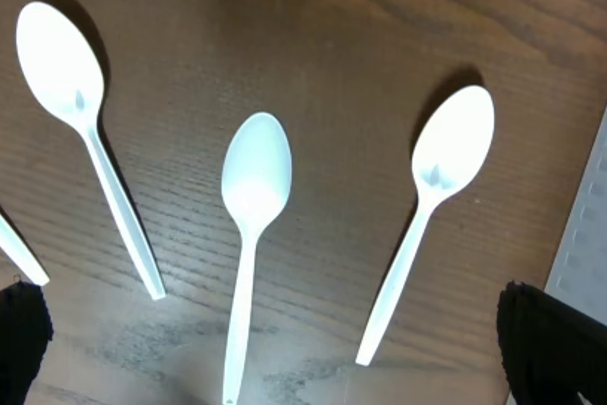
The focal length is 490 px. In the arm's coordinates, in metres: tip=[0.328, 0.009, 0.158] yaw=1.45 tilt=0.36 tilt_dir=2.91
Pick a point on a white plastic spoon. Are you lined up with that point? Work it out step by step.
White plastic spoon: at (258, 163)
Going straight down, the gripper lands at: (252, 172)
Gap right in the picture ~ 0.003 m
Gap up in the picture ~ 0.004 m
Picture right, in the arm's axes = (cos(yaw), sin(yaw)) = (cos(1.45), sin(1.45)) = (0.121, 0.993)
Picture up, in the arm's axes = (-sin(yaw), cos(yaw)) = (-0.993, 0.121)
Move = gap right * picture right + gap up * picture up = 0.003 * (0.121, 0.993) + 0.004 * (-0.993, 0.121) = (-0.004, 0.003) m
Goal = tip + move = (0.328, 0.009) + (-0.004, 0.003) = (0.324, 0.012) m
Distance to move = sqrt((-0.004)**2 + 0.003**2) = 0.005 m
Lined up (within 0.02 m)? 0.005 < 0.02, so yes
